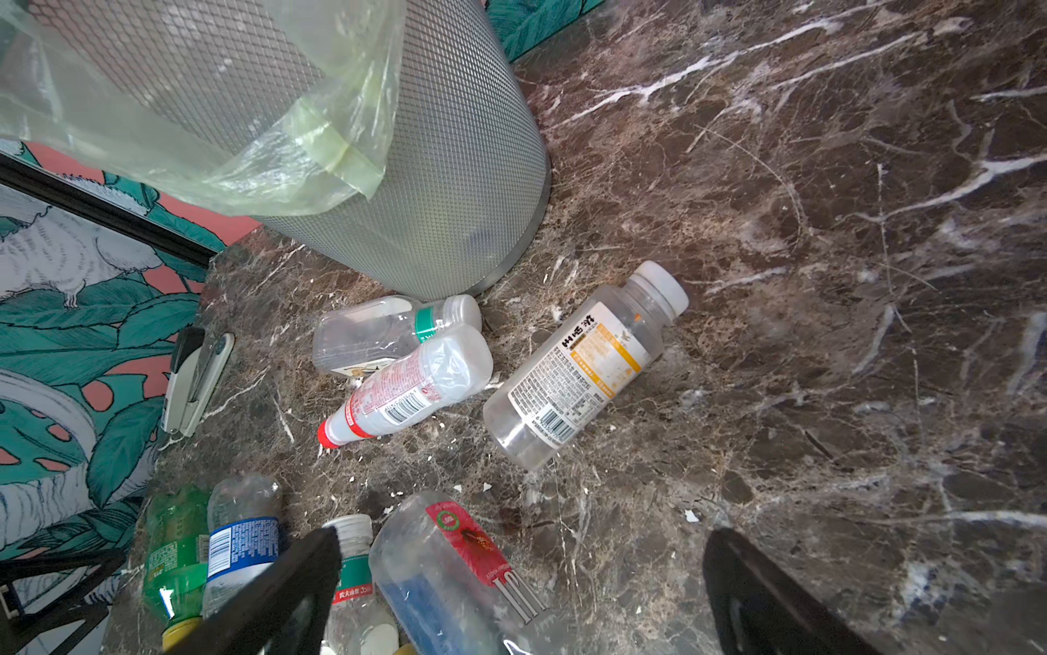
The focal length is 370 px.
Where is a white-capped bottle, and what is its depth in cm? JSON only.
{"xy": [365, 335], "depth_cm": 33.7}
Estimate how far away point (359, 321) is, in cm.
34.2
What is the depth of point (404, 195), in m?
0.246
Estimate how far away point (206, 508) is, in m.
0.439
